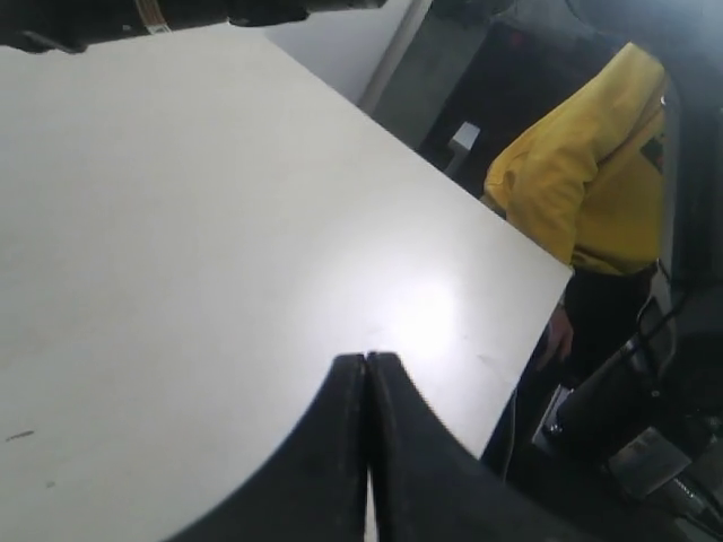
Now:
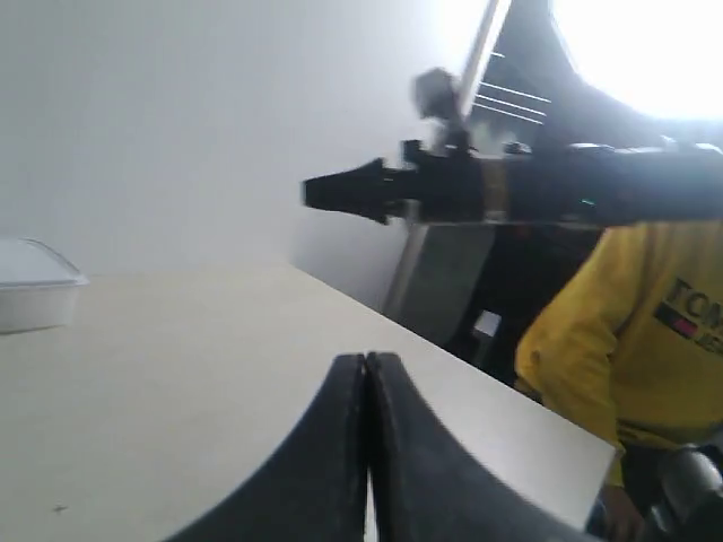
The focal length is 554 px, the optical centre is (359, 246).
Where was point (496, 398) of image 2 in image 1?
[470, 213]
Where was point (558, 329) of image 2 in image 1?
[541, 150]
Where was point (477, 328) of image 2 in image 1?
[455, 139]
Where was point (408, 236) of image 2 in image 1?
[399, 25]
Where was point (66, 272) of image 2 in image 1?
out of view
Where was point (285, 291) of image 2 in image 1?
[258, 66]
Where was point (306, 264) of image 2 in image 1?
[283, 38]
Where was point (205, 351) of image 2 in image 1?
[167, 123]
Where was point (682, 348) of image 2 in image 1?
[659, 186]
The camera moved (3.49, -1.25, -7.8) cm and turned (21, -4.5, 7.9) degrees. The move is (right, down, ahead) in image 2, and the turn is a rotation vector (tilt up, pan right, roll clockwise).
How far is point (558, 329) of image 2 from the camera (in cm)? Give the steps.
In image 1: (541, 150)
Lens distortion: small
Without the rotation = (541, 150) rotated by (-21, 4.5, -7.9) degrees = (589, 327)
Parallax in x = 589 - 558 = 31 px
Pixels from centre = 589 - 359 = 230 px
Depth = (focal length × move right - pixels from centre × move ahead) / parallax = (554 × 3.49 - 230 × (-7.8)) / 31 = (1933.46 - (-1794)) / 31 = 3727.46 / 31 = 120.2 cm
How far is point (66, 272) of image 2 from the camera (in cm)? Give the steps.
In image 1: out of view, so can't triangulate
Depth by eye ≈ 66.6 cm
